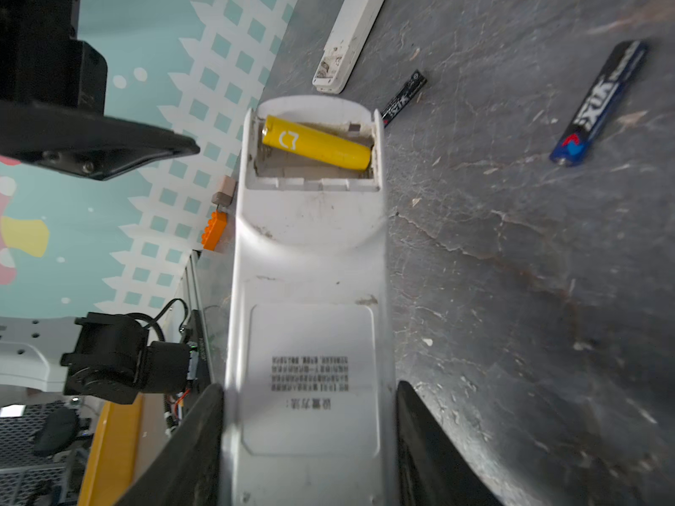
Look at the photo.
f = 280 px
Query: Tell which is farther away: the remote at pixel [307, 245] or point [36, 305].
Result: That's point [36, 305].
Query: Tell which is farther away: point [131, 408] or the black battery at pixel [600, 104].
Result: That's point [131, 408].
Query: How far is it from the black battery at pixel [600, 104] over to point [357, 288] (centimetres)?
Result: That's roughly 11.1 centimetres.
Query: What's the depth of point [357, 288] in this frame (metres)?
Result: Close to 0.098 metres.
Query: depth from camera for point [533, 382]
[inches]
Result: Looks like 4.6 inches.
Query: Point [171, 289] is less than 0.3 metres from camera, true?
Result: Nope.
